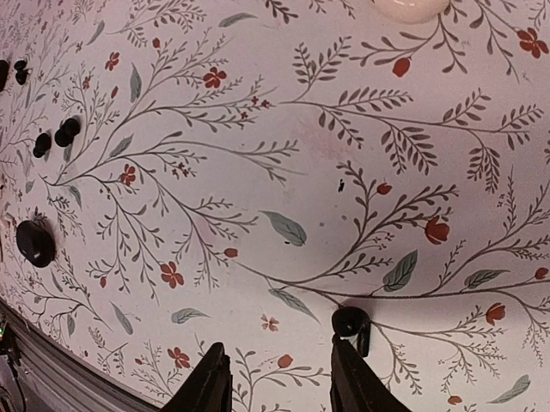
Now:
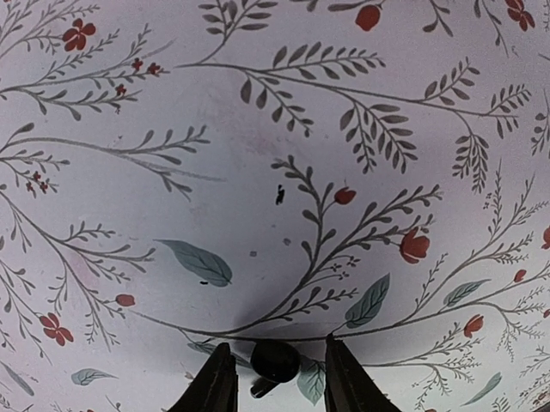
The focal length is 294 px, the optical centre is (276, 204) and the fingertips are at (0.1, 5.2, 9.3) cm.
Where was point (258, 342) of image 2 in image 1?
[318, 293]
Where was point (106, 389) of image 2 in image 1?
[197, 327]
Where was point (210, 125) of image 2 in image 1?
[299, 140]
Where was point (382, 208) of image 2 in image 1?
[411, 199]
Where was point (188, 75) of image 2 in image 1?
[287, 108]
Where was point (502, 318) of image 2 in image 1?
[525, 312]
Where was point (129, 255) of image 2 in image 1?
[240, 220]
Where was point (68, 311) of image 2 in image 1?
[186, 260]
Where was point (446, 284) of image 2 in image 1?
[466, 267]
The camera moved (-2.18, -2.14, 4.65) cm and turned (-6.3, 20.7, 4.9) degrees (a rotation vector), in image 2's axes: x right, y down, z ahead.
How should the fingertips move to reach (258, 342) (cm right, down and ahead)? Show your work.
In image 1: (318, 293)
Lens distortion: too large to triangulate
Depth ~ 9.9 cm
Right of the camera ~ -0.7 cm
Down from the camera ~ 5.1 cm
Offset = (right, down, depth) - fingertips = (-0.7, 5.1, 9.9) - (0.1, 5.2, 9.3) = (-0.8, -0.1, 0.6) cm
Would the fingertips close on that exact spot? maybe
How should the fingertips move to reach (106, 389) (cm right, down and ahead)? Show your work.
In image 1: (197, 327)
Lens distortion: too large to triangulate
Depth ~ 10.4 cm
Right of the camera ~ -8.0 cm
Down from the camera ~ 8.8 cm
Offset = (right, down, depth) - fingertips = (-8.0, 8.8, 10.4) - (0.1, 5.2, 9.3) = (-8.1, 3.6, 1.1) cm
Would the fingertips close on that exact spot? no
